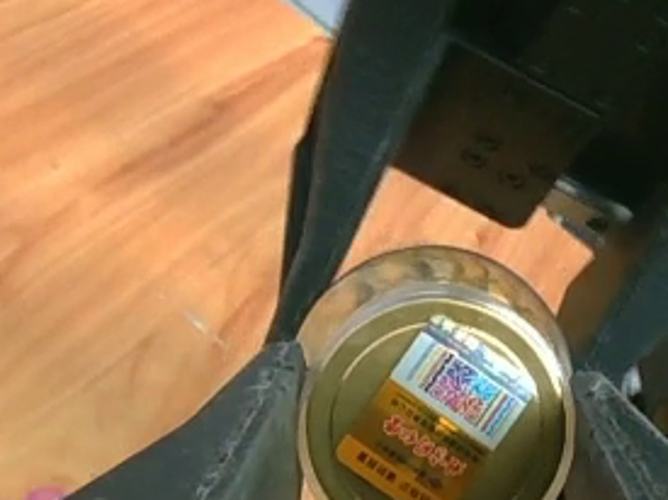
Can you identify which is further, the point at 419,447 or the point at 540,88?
the point at 540,88

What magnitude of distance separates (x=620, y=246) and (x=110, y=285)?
11.61 inches

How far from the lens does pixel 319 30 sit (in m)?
0.692

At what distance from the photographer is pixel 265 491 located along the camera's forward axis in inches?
4.31

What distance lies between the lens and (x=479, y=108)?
21.0 centimetres

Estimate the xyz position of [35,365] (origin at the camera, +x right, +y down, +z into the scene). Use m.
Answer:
(-0.120, 0.047, 0.400)

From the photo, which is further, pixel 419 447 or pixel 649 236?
pixel 649 236

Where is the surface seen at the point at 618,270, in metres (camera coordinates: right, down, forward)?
(0.059, 0.004, 0.192)

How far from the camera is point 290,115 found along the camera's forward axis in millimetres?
604

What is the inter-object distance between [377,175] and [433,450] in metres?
0.068

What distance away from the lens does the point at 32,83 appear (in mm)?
507

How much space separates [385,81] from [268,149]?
39.4cm

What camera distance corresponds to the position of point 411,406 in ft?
0.427

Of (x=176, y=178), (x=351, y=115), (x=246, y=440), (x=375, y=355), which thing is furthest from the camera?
(x=176, y=178)

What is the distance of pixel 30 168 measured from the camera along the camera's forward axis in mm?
468

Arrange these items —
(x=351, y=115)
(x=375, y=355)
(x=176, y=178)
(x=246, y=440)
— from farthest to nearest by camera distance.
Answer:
1. (x=176, y=178)
2. (x=351, y=115)
3. (x=375, y=355)
4. (x=246, y=440)

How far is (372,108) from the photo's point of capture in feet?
0.593

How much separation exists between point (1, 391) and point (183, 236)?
13.3 centimetres

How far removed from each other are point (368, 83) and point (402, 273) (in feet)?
0.174

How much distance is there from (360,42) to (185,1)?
1.558 feet

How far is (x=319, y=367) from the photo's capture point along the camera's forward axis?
0.438ft

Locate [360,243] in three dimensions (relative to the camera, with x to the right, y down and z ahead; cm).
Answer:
(1.7, -0.3, 55.5)

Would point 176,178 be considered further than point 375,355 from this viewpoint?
Yes
